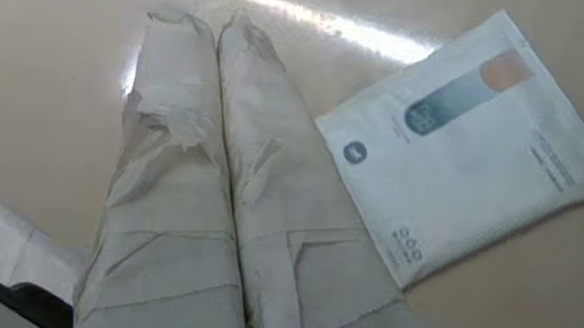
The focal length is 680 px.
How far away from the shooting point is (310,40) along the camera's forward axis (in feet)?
1.265

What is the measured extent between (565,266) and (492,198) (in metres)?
0.042

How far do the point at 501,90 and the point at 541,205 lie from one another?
0.185 ft

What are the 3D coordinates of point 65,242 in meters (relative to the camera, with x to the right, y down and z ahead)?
(-0.141, 0.050, 0.413)

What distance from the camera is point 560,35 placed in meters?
0.350

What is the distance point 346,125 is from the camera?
14.62 inches

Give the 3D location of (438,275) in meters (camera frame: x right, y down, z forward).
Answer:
(0.068, 0.053, 0.356)

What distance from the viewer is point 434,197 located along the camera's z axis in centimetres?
35.3

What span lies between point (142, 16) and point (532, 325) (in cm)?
27.0

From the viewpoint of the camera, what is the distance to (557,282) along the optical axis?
13.47 inches

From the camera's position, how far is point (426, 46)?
0.367m

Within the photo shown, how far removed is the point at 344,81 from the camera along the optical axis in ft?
1.239

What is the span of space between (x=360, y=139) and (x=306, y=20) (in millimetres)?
75

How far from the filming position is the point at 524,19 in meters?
0.355

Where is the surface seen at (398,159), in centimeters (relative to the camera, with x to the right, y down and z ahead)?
(5.2, -0.3, 36.1)

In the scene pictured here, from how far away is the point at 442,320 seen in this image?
1.160ft
